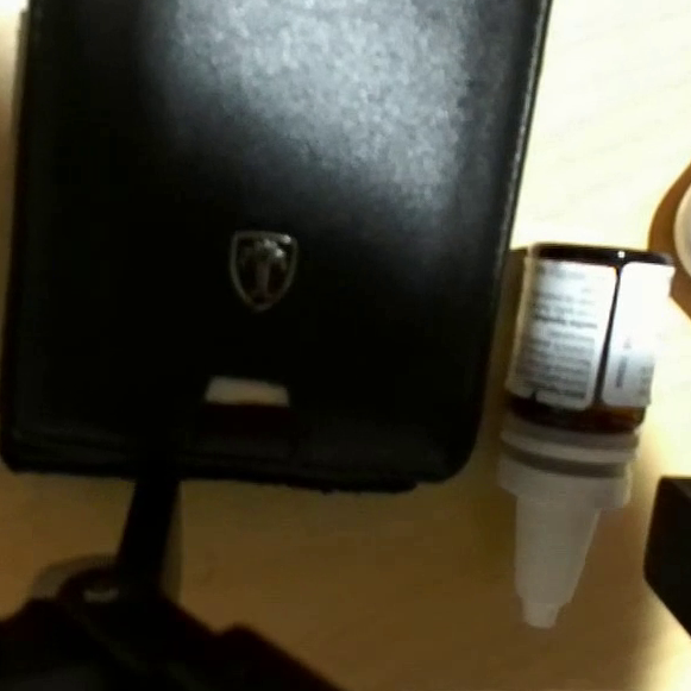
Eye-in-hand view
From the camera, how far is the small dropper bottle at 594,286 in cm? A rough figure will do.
16 centimeters.
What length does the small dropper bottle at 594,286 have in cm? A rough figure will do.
8 centimeters.
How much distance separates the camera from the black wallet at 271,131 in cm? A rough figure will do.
13 centimeters.
